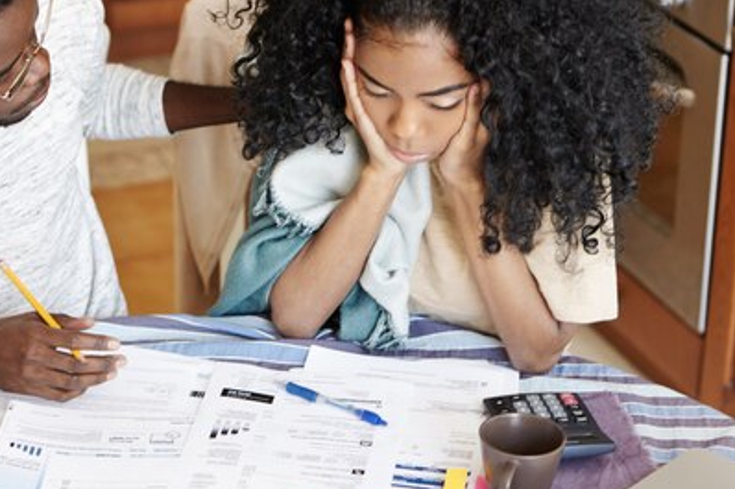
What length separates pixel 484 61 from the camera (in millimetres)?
1642

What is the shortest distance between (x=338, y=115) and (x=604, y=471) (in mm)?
512

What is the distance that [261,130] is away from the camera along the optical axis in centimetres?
183

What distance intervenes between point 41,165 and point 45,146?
0.02 m

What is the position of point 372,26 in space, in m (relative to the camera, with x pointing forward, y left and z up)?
(1.66, 0.00, 0.22)

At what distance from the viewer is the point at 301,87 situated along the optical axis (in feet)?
5.90

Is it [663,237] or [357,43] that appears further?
[663,237]

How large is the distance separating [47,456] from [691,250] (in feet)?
4.92

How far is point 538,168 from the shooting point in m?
1.72

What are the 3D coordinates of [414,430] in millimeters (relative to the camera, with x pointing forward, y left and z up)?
(1610, -46, -183)

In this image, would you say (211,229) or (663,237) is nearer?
(211,229)

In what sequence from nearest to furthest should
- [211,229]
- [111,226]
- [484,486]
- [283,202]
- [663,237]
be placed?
[484,486]
[283,202]
[211,229]
[663,237]
[111,226]

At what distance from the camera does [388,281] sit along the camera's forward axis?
70.6 inches

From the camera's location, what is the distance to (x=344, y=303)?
1825 millimetres

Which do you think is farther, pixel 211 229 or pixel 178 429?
pixel 211 229

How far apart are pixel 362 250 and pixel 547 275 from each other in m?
0.20

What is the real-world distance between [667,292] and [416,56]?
1.35 meters

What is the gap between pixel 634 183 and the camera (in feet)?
5.72

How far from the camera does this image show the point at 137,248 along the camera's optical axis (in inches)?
137

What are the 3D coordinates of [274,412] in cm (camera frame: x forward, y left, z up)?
(163, 9, -17)

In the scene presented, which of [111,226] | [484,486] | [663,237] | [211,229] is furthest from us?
[111,226]

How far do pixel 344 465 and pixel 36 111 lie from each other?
626mm

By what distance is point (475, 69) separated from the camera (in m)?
1.65
